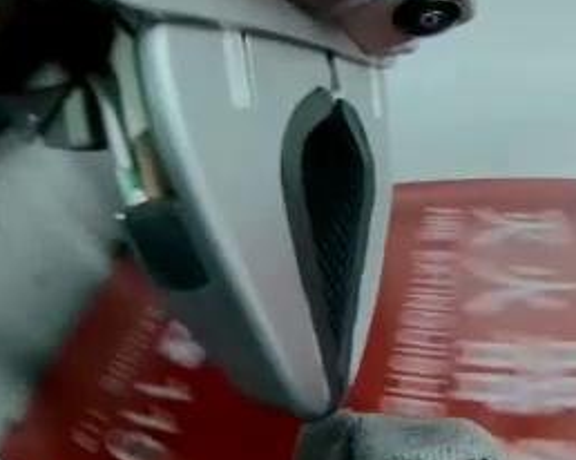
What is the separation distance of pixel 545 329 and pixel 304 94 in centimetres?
16.7

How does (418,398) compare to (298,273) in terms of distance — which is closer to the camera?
(298,273)

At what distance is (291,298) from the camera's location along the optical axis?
7.9 cm

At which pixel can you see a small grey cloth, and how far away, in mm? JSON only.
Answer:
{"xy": [391, 454], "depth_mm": 84}

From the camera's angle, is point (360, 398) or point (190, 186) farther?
point (360, 398)

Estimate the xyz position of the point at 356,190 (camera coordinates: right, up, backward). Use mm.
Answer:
(20, 12, -105)

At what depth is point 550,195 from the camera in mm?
222

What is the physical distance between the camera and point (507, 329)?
15.2 centimetres

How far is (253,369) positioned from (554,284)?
18.5cm

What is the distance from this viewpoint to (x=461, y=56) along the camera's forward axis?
440 millimetres

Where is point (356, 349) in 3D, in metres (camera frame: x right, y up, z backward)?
(0.021, -0.039, -0.106)

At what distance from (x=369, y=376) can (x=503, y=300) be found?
0.307 feet

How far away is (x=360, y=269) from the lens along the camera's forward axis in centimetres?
10.6

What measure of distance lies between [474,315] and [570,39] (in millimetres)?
451

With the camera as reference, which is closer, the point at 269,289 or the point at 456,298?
the point at 269,289

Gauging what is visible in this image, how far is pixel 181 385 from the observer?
238 millimetres

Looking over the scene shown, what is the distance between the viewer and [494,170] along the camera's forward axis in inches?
18.47

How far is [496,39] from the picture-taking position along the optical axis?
0.402 metres
